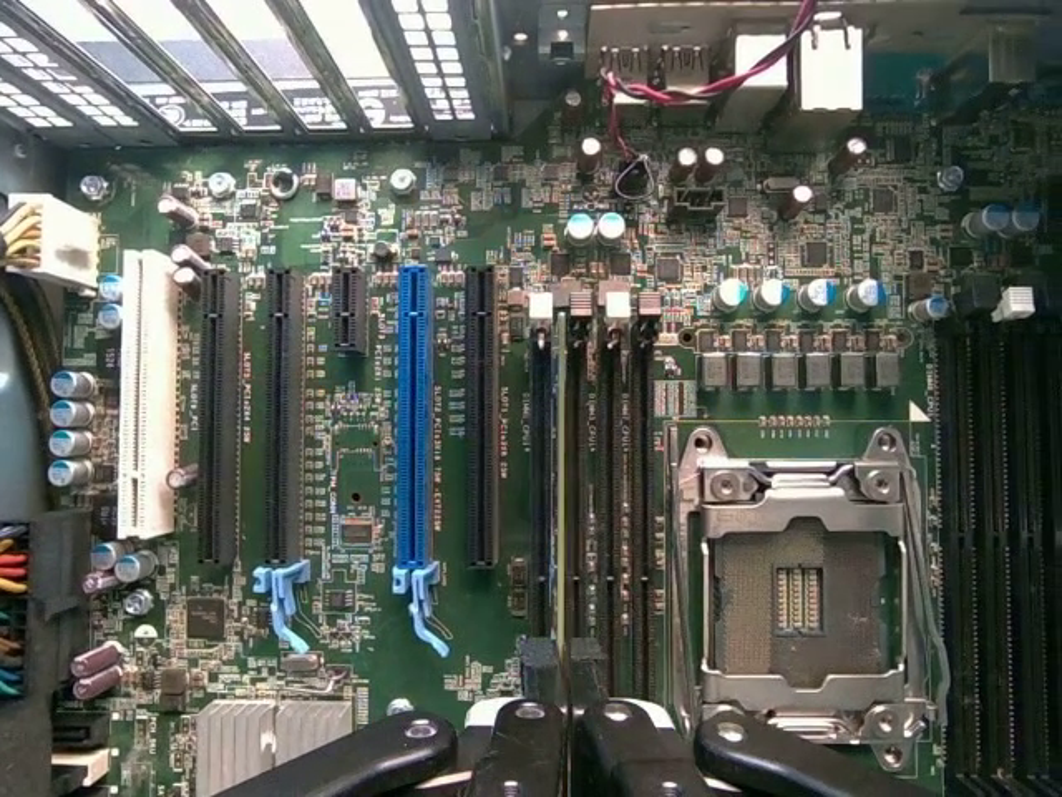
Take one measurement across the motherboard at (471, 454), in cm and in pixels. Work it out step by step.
Physical size ≈ 27.7 cm
Edge pixels: (62, 457), (954, 451)
Apparent size = sqrt((954 - 62)^2 + (457 - 451)^2) = 892 px
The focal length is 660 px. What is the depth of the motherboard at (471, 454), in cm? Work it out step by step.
Depth = focal length * physical size / apparent size = 660 * 27.7 / 892 = 20.5 cm
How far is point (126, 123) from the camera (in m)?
0.198
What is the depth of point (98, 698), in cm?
20.4
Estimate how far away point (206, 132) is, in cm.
20.4
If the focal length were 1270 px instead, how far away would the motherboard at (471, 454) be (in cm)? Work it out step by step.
Depth = focal length * physical size / apparent size = 1270 * 27.7 / 892 = 39.4 cm
